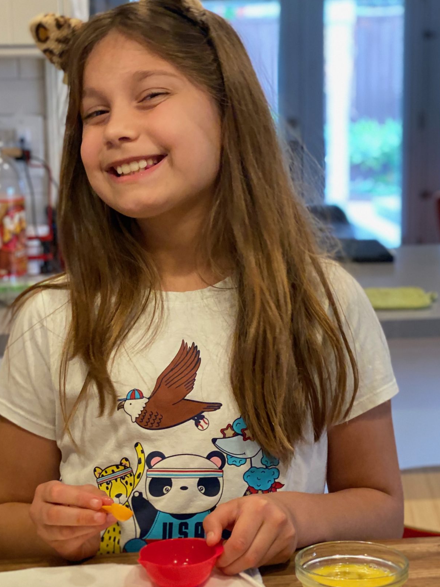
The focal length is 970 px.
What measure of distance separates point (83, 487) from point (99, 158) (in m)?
0.38

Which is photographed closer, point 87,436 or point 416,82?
point 87,436

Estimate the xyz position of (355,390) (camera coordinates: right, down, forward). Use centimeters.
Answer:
(16, 11, 115)

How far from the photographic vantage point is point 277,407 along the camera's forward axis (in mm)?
1108

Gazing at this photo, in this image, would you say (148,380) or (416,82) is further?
(416,82)

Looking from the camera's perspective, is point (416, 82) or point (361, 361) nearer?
point (361, 361)

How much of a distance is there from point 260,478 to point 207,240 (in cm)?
30

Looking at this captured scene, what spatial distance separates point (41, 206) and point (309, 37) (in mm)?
5297

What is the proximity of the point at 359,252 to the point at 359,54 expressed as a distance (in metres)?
5.07

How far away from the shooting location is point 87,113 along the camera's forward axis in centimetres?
115

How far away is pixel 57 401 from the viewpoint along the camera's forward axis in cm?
115

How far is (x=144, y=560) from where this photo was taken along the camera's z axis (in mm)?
888

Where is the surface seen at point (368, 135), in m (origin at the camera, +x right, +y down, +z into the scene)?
(1.17, -1.25, 7.74)

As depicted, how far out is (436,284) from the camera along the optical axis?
248 centimetres

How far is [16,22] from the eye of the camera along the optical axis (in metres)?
2.23

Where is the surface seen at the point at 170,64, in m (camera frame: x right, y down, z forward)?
(-0.06, -0.26, 1.13)

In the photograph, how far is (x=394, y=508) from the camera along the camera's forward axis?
1.13 metres

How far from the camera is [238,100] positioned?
1166mm

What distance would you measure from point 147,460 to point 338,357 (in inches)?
9.9

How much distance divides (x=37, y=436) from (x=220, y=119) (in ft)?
1.44

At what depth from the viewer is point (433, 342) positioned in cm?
220
